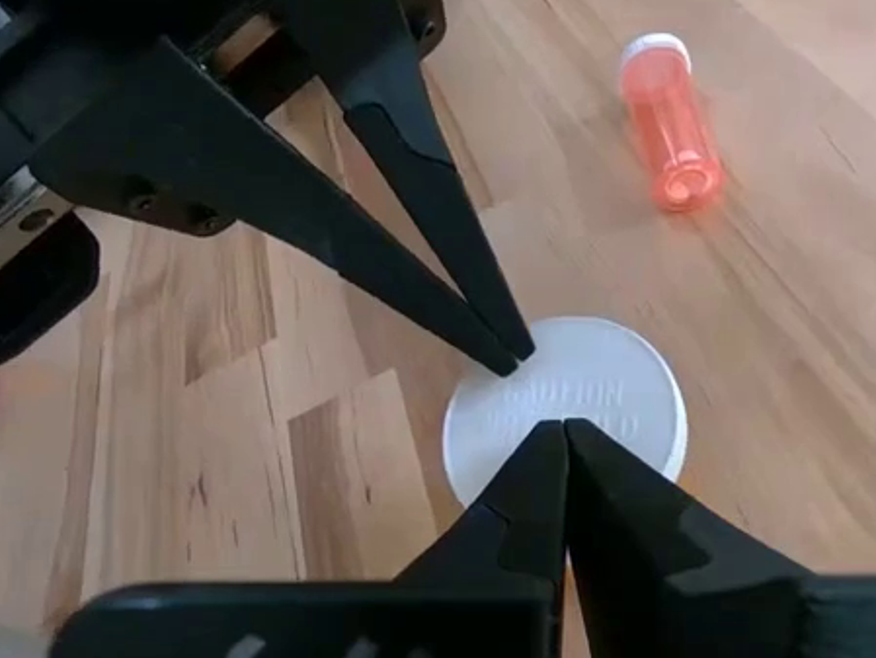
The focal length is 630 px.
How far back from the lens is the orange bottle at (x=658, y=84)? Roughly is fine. Depth: 18 centimetres.
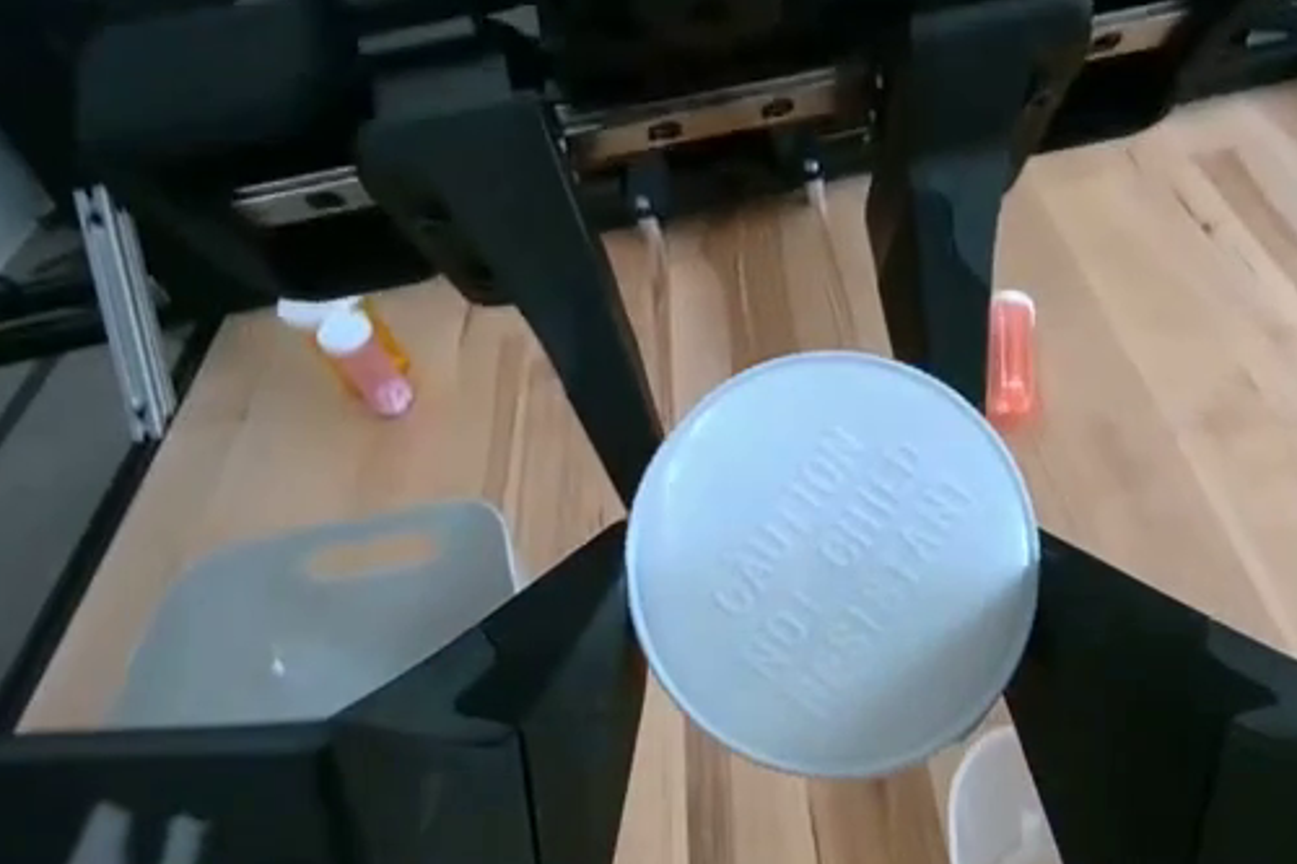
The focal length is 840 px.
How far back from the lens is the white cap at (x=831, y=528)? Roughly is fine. Depth: 9 centimetres.
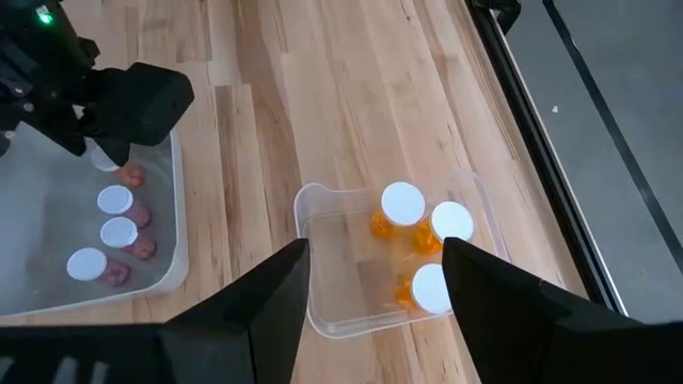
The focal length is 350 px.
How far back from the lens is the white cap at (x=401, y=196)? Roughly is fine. Depth: 35 centimetres.
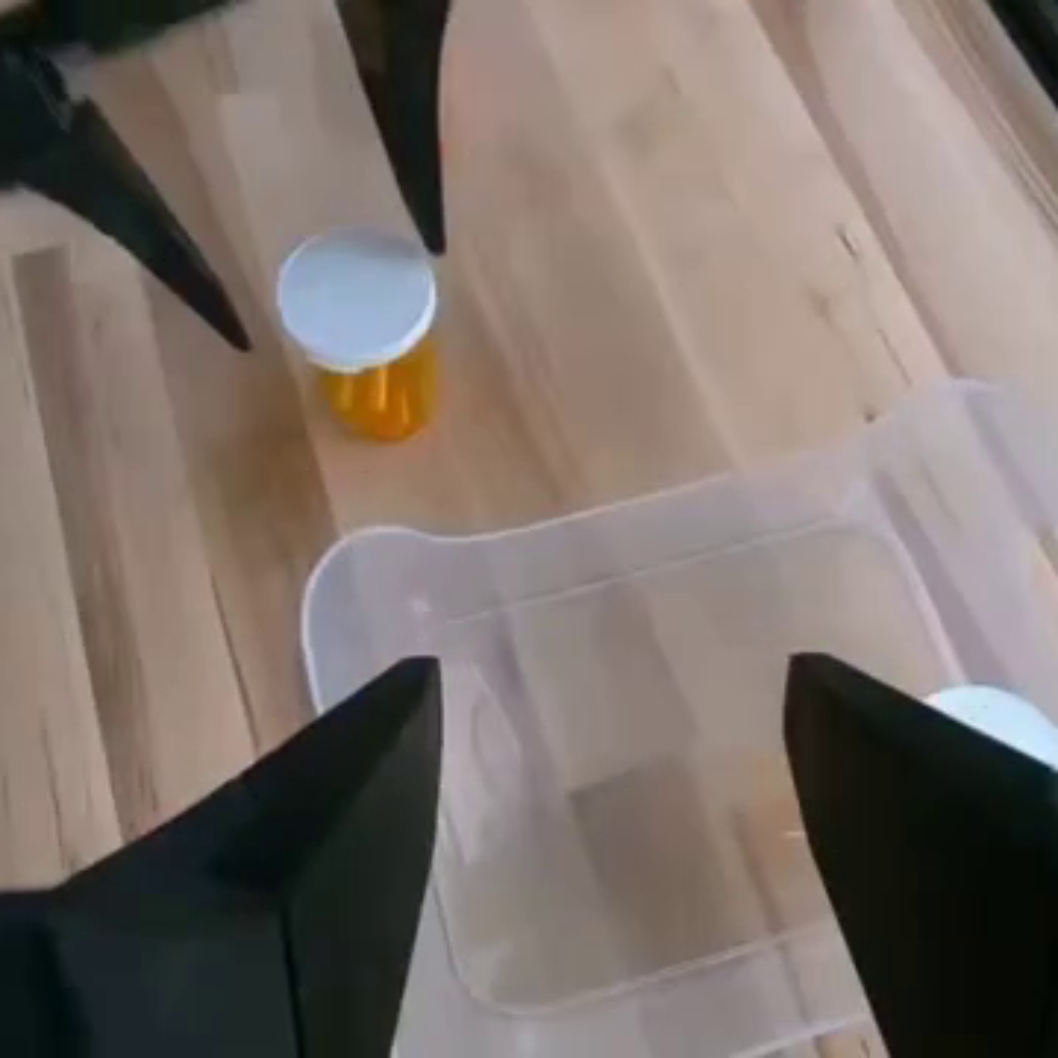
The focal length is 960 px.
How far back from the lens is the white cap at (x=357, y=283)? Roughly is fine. Depth: 27 centimetres.
